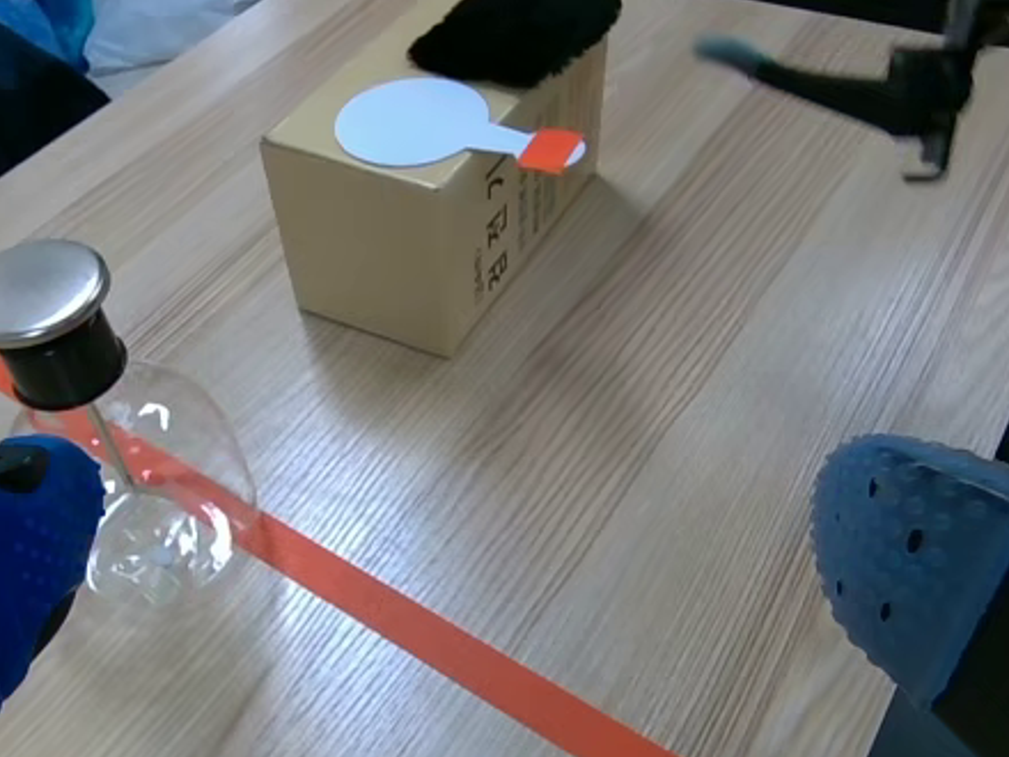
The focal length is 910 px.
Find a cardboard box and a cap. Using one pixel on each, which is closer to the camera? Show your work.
Cardboard box: at (404, 253), depth ~ 41.2 cm
Cap: at (30, 299), depth ~ 28.0 cm
Compare the depths: 28.0 < 41.2
Closer: cap
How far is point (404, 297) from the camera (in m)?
0.43
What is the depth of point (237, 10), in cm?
208.7
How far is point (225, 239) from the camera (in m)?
0.54
